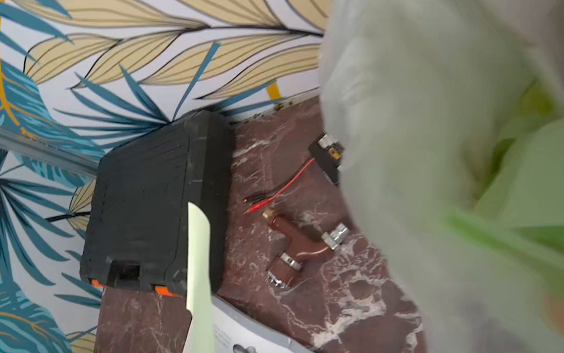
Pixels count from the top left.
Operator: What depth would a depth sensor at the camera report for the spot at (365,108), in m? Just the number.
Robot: 0.137
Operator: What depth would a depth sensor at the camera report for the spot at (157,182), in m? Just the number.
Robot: 0.567
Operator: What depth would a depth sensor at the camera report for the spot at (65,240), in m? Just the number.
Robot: 0.717
